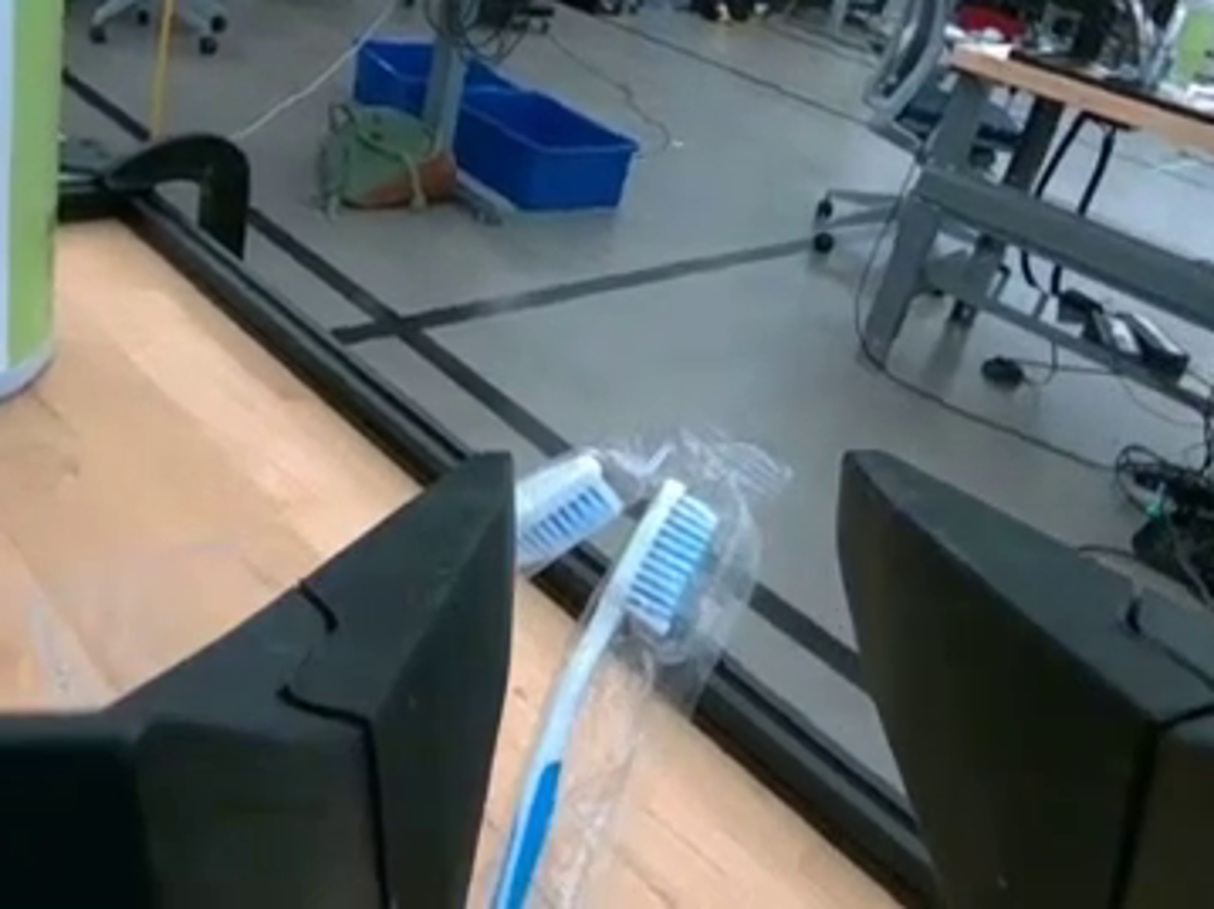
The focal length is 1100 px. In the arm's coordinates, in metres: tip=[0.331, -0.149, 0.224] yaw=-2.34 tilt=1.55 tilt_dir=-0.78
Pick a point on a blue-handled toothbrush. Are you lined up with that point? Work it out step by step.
Blue-handled toothbrush: at (613, 606)
Spot straight below the gripper: below the picture
Gap right in the picture ≈ 0.017 m
Gap up in the picture ≈ 0.105 m
Picture right, in the arm's axes = (cos(yaw), sin(yaw)) = (cos(-2.34), sin(-2.34)) = (-0.696, -0.718)
Picture up, in the arm's axes = (-sin(yaw), cos(yaw)) = (0.718, -0.696)
Move = gap right × picture right + gap up × picture up = 0.017 × (-0.696, -0.718) + 0.105 × (0.718, -0.696) = (0.064, -0.085) m
Target = tip + move = (0.331, -0.149) + (0.064, -0.085) = (0.395, -0.234) m
Distance to move = √(0.064² + (-0.085)²) = 0.106 m
Lined up (within 0.02 m)? 0.106 ≥ 0.02, so no
